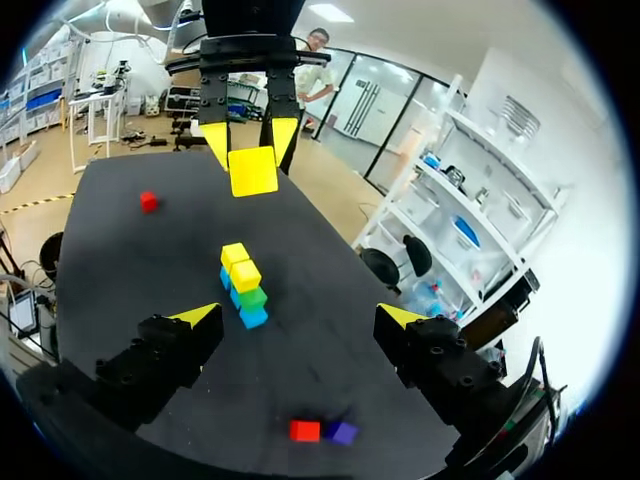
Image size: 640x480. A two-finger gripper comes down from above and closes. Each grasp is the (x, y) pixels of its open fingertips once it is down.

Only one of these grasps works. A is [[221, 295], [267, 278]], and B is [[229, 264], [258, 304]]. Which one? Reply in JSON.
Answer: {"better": "A", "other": "finger_hits_object"}

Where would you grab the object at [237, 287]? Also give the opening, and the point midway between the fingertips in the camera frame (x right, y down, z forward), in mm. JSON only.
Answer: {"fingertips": [[220, 294], [263, 274]], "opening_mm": 76, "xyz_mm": [-90, 73, 286]}

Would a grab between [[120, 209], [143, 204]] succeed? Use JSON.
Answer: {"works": false, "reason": "finger_hits_object"}

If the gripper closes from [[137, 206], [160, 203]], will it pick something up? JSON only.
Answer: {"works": true}

